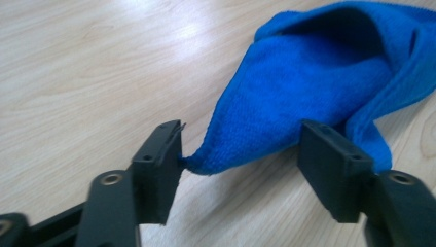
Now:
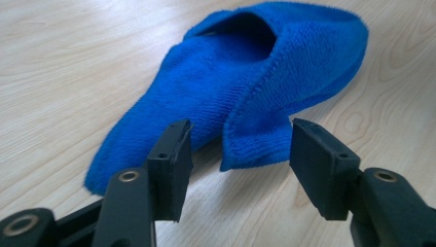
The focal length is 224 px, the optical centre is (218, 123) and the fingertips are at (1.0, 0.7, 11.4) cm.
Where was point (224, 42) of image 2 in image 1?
[303, 46]
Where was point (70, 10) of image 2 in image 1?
[134, 13]
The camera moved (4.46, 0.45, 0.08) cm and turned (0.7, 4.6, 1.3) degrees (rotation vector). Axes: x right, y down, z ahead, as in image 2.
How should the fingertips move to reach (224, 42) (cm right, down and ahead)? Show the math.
Same point in image 1: (303, 46)
Lens distortion: small
Without the rotation = (303, 46) rotated by (-0.7, -4.6, -1.3) degrees = (281, 49)
Parallax in x = 281 - 224 = 57 px
Pixels from centre = 281 - 218 = 63 px
Depth = (focal length * move right - pixels from centre * move ahead) / parallax = (224 * 4.46 - 63 * 0.08) / 57 = (999.04 - 5.04) / 57 = 994 / 57 = 17.4 cm
Right of the camera = (x - centre x) * depth / focal length = (224 - 218) * 17.4 / 224 = 0.5 cm
Down from the camera = (y - centre y) * depth / focal length = (42 - 123) * 17.4 / 224 = -6.3 cm
Offset = (right, down, depth) - fingertips = (0.5, -6.3, 17.4) - (1.0, 0.7, 11.4) = (-0.5, -7.0, 6.0) cm
Would the fingertips close on that exact spot? no
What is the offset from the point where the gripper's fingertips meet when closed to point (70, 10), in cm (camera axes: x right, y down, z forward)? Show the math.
Same point in image 1: (134, 13)
Lens distortion: small
Without the rotation = (134, 13) rotated by (-0.7, -4.6, -1.3) degrees = (111, 15)
Parallax in x = 111 - 70 = 41 px
Pixels from centre = 111 - 218 = -107 px
Depth = (focal length * move right - pixels from centre * move ahead) / parallax = (224 * 4.46 - (-107) * 0.08) / 41 = (999.04 - (-8.56)) / 41 = 1007.6 / 41 = 24.6 cm
Right of the camera: about -16.5 cm
Down from the camera: about -12.5 cm
Offset = (right, down, depth) - fingertips = (-16.5, -12.5, 24.6) - (1.0, 0.7, 11.4) = (-17.5, -13.2, 13.2) cm
Would the fingertips close on that exact spot? no
